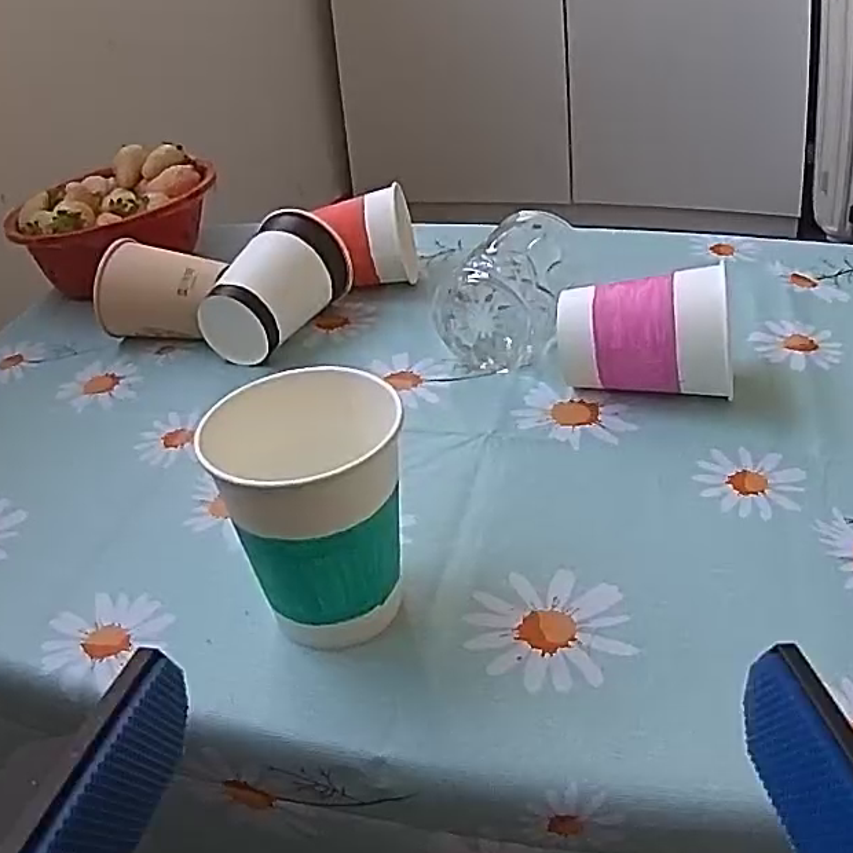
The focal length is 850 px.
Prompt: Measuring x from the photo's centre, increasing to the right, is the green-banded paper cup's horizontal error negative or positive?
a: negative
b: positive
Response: a

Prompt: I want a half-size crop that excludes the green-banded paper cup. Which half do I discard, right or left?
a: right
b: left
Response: b

